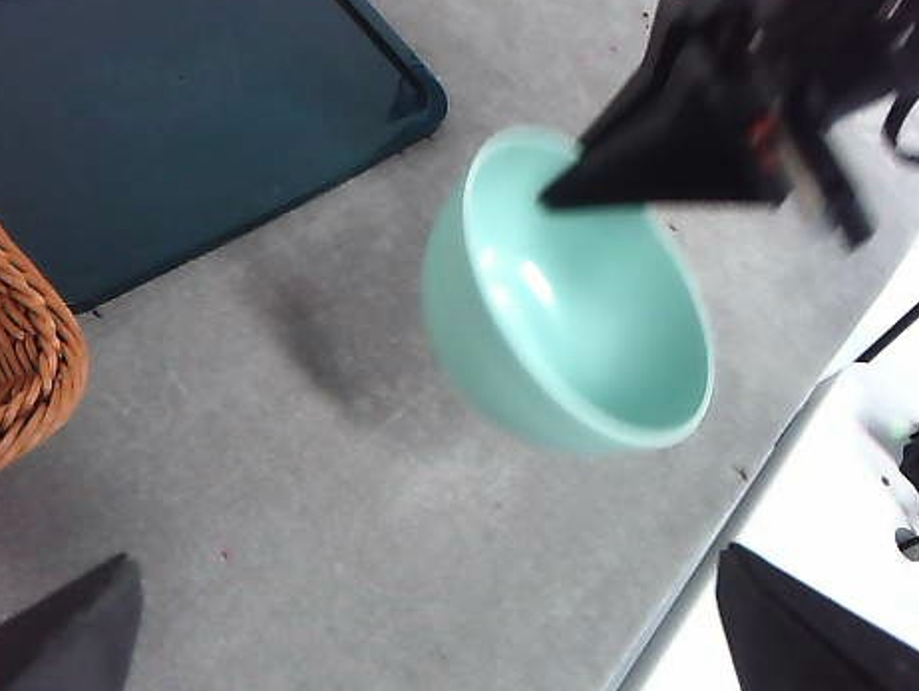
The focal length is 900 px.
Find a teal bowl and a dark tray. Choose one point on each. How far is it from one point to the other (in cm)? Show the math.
Teal bowl: pixel (565, 315), depth: about 39.5 cm
Dark tray: pixel (136, 98), depth: about 41.7 cm
Offset across the image: about 21.9 cm
Depth offset = 41.7 - 39.5 = 2.2 cm
Straight-line distance = sqrt(offset across the image^2 + depth offset^2) = sqrt(21.9^2 + 2.2^2) = 22.0 cm
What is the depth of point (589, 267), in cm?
39.0
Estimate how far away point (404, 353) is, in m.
0.42
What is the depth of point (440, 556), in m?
0.38
